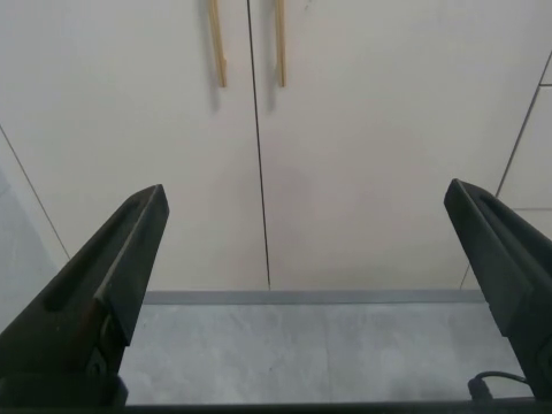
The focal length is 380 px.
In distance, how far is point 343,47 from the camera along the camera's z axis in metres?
0.49

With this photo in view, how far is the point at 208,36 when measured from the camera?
1.604 ft

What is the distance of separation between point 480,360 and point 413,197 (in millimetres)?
409

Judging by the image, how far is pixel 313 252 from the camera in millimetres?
721

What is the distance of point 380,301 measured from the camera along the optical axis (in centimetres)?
86.2

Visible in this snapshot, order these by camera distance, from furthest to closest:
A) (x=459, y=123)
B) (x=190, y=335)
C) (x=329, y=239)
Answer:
(x=190, y=335) → (x=329, y=239) → (x=459, y=123)

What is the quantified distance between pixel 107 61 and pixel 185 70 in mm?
105

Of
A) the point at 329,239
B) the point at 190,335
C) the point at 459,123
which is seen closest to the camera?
the point at 459,123

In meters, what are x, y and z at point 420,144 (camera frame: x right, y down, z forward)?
(0.222, -0.096, 0.575)

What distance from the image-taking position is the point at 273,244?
0.71 m

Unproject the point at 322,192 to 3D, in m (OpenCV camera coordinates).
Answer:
(0.080, -0.024, 0.636)

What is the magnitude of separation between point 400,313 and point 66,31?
0.81 meters

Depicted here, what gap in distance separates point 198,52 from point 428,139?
0.36m

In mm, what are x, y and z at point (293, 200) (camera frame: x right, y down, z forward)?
(32, -11, 648)

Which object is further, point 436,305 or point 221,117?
point 436,305

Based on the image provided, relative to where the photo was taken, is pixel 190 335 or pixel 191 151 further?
pixel 190 335

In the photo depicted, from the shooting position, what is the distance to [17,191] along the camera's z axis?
2.129 ft

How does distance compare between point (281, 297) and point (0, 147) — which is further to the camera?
point (281, 297)

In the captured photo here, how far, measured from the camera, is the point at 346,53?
0.50 meters

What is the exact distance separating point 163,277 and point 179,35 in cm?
47.5

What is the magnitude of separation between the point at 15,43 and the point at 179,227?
35.8 cm

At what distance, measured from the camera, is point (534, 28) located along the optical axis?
1.546 feet

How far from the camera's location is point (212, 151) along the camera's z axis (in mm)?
593
